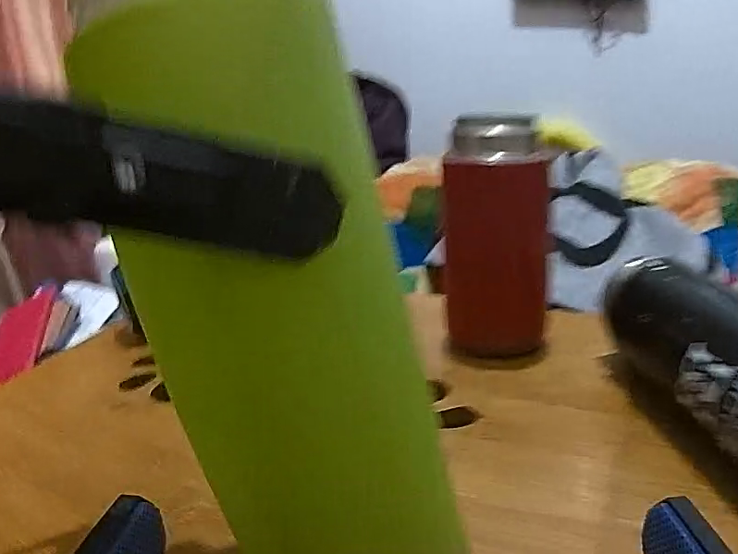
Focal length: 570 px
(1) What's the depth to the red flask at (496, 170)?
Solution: It's about 26.8 cm away.
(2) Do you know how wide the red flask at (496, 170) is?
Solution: roughly 5.4 cm
